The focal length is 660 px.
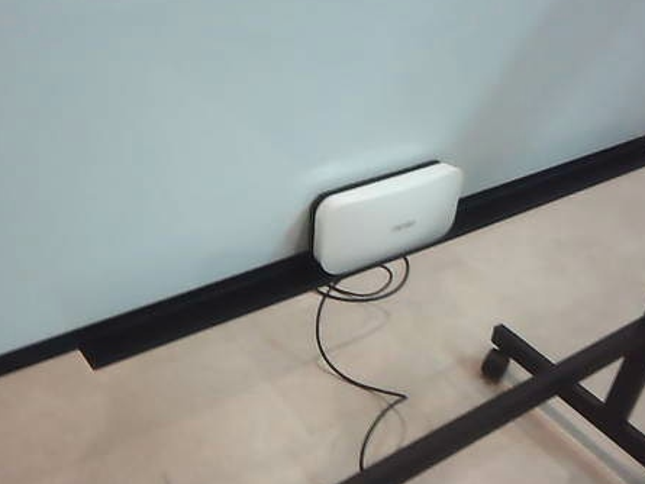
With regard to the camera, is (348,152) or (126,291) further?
(348,152)

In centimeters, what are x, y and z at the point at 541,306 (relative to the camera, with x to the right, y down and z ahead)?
(49.1, 14.6, 151.2)

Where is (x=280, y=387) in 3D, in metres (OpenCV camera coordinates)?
(-0.082, 0.286, 1.275)

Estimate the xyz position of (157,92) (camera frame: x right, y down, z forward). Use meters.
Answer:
(-0.092, -0.083, 0.364)

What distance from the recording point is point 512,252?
167.5 centimetres

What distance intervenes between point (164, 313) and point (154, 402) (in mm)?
861

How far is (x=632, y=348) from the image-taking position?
1.014 metres

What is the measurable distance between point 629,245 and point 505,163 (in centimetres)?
130.5

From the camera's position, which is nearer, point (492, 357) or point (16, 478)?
point (16, 478)

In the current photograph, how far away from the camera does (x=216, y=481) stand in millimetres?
1094

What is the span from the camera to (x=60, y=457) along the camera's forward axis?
3.664 feet

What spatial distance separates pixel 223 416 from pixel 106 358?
841 mm

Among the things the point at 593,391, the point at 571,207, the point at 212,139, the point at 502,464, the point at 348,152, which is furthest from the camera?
the point at 571,207

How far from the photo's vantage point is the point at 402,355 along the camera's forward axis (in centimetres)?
136.0

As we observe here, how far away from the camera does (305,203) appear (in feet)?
1.543

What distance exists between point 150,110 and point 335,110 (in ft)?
0.428

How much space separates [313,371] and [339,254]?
873 millimetres

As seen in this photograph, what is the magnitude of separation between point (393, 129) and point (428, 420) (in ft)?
2.825

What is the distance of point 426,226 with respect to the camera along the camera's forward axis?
508mm

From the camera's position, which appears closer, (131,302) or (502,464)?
(131,302)

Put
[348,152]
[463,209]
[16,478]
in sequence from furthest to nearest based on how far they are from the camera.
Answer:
[16,478] → [463,209] → [348,152]

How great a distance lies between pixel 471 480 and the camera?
112.6 cm

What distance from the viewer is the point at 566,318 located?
58.33 inches
